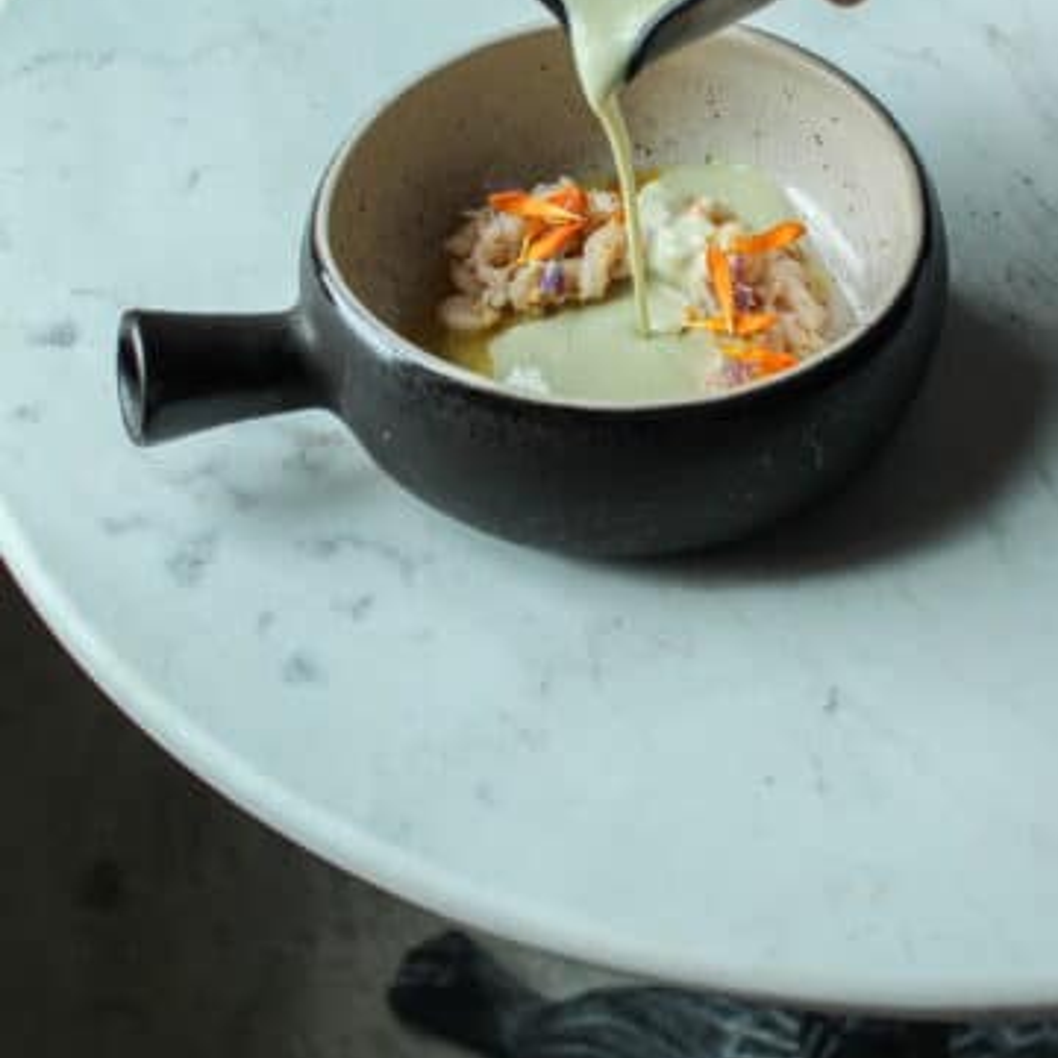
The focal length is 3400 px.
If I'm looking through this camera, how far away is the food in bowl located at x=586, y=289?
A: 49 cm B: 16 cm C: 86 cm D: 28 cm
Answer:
C
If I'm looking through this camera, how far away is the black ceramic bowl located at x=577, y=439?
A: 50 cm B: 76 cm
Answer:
B
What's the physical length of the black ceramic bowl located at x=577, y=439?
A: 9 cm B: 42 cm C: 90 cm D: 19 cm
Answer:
D
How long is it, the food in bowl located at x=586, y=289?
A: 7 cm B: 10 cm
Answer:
B
